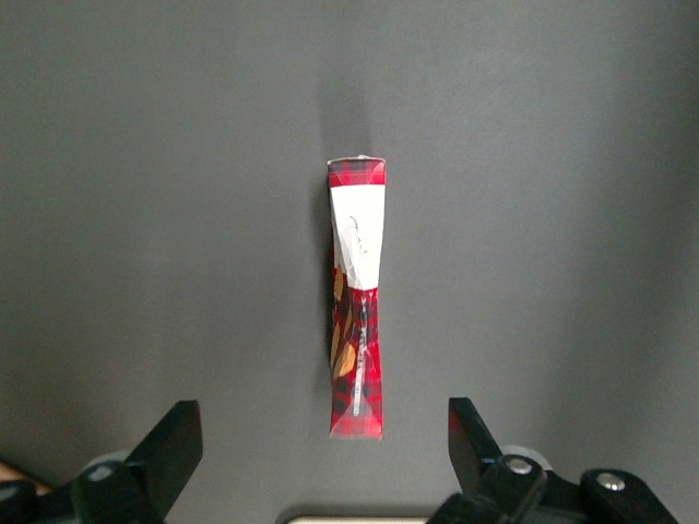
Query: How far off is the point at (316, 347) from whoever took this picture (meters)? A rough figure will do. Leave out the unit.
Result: 0.42
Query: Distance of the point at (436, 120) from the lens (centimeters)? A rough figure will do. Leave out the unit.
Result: 38
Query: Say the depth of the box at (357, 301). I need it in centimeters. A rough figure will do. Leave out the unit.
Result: 30
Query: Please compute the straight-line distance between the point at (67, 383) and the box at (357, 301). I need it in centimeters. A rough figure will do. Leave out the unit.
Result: 33
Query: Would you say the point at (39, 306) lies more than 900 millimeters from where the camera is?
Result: No.
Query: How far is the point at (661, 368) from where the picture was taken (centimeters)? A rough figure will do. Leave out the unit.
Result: 42
